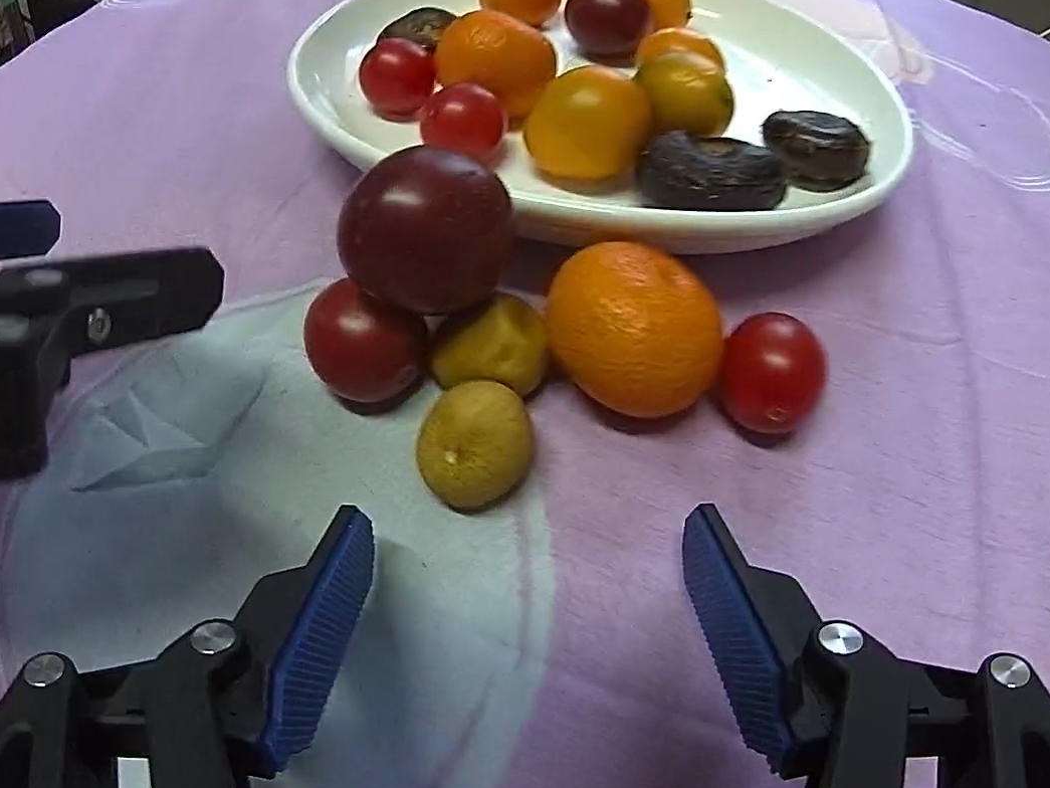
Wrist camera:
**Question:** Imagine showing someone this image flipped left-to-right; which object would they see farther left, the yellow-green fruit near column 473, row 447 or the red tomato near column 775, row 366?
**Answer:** The red tomato.

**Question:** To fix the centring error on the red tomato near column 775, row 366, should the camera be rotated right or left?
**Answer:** Right.

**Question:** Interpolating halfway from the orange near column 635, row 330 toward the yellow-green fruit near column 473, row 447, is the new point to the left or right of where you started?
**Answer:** Left.

